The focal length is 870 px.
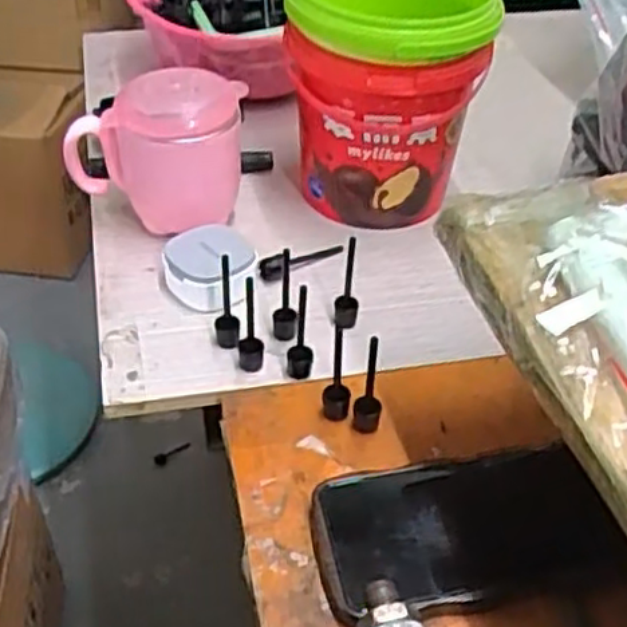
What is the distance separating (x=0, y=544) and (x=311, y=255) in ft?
1.228

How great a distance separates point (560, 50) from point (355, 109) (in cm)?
42.6

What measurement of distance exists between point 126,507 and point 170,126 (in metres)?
0.874

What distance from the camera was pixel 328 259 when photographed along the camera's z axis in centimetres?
58.6

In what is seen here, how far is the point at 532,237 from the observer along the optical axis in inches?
14.55

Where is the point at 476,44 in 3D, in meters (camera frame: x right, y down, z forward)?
(0.098, -0.161, 0.526)

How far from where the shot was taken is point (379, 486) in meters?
0.428

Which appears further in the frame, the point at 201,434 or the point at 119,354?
the point at 201,434

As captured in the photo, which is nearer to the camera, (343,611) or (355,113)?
(343,611)

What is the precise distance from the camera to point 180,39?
2.232ft

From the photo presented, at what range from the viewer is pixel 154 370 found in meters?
0.511

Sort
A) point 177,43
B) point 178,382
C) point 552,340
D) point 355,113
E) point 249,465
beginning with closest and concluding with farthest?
point 552,340 → point 249,465 → point 178,382 → point 355,113 → point 177,43

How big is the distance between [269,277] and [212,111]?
0.109m

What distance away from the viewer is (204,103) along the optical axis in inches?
21.39

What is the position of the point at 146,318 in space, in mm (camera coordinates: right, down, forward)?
(-102, 3, 538)

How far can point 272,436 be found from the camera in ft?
1.517

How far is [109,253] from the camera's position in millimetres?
581

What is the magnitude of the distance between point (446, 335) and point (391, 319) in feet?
0.117

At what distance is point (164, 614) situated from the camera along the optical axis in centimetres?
115.3

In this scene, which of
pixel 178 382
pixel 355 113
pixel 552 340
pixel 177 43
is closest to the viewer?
pixel 552 340

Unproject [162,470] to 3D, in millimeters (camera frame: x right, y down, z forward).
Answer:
(-229, 240, 1324)

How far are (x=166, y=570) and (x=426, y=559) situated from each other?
86.8 cm

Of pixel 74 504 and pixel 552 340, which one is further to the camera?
pixel 74 504
